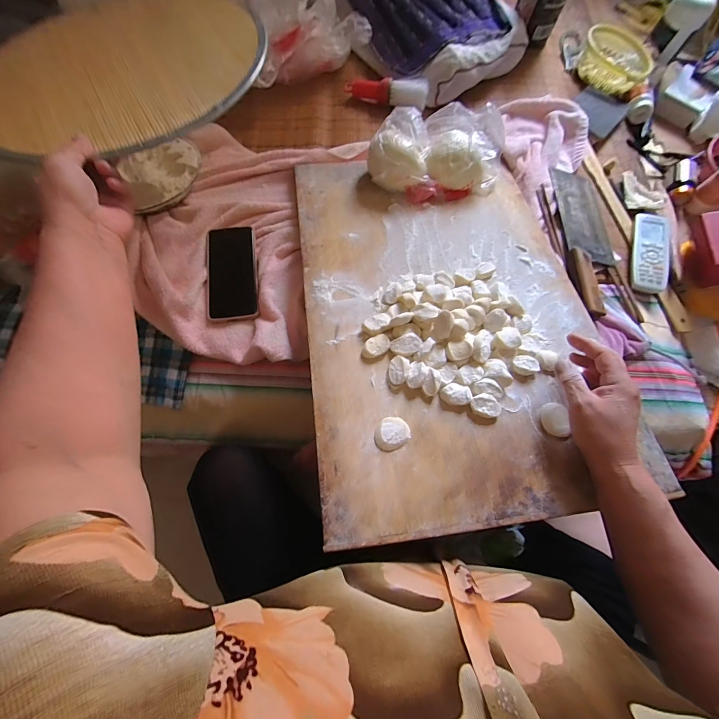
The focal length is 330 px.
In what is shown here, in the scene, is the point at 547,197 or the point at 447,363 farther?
the point at 547,197

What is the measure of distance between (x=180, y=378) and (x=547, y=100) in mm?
864

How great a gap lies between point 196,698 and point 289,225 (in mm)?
544

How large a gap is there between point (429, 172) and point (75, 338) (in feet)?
1.693

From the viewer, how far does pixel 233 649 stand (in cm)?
17.9

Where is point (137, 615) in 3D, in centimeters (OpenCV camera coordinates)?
(-10.7, 12.3, 16.0)

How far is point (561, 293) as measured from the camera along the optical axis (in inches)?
18.89

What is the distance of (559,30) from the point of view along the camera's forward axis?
0.823 meters

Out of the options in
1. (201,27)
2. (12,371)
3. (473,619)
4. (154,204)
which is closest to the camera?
(12,371)

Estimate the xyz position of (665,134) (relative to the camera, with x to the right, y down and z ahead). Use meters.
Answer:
(0.718, -0.529, 0.781)

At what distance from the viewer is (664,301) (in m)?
0.567

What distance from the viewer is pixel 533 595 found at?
0.905 ft

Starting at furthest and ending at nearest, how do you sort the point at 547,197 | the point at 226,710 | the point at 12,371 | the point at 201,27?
the point at 547,197 > the point at 201,27 > the point at 12,371 > the point at 226,710

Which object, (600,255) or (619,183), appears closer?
(600,255)

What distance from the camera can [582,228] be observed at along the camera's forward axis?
58.1 centimetres

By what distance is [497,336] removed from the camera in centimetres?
41.4

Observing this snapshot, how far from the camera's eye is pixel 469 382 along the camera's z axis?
39.4 cm

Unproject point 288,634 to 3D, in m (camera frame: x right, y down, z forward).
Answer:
(-0.044, 0.171, 0.206)

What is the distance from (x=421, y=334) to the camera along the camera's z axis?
0.430 metres

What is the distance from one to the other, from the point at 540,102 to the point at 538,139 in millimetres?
89

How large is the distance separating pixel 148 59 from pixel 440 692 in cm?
66.0

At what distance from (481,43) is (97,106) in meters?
0.721

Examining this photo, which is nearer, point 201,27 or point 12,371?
point 12,371
